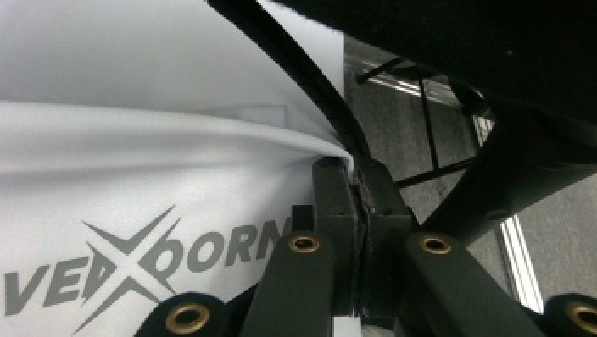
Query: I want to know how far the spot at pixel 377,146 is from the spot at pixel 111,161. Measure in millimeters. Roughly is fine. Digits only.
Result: 1001
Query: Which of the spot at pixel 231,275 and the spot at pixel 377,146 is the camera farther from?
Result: spot at pixel 377,146
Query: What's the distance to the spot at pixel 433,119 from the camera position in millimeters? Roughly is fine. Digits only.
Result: 1200
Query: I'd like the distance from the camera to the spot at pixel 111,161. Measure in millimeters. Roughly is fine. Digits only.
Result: 125
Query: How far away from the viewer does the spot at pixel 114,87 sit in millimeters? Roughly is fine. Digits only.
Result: 146
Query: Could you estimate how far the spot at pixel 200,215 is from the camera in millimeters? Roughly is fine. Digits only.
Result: 143
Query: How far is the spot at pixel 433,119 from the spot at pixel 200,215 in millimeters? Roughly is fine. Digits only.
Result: 1177
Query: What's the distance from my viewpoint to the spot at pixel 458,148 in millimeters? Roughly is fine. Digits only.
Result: 1184
